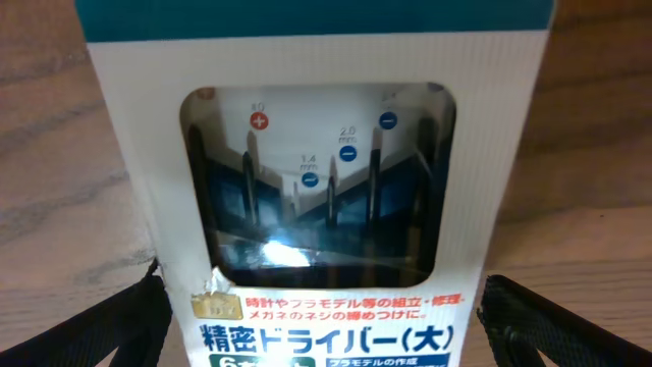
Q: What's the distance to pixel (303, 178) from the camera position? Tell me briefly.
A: Around 8.0 centimetres.
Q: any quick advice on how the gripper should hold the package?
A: grip the sides gently, don't crush it
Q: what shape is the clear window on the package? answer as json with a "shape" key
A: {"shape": "rounded rectangle"}
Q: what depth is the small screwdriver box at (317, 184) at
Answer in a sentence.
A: It's roughly 8.1 centimetres from the lens.
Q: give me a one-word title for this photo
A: screwdrivers
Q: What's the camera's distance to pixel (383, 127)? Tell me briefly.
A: About 7.5 centimetres.
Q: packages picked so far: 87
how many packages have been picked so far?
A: 87 packages have been picked so far.
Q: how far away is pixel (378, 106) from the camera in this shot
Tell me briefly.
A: Maybe 7.3 centimetres.
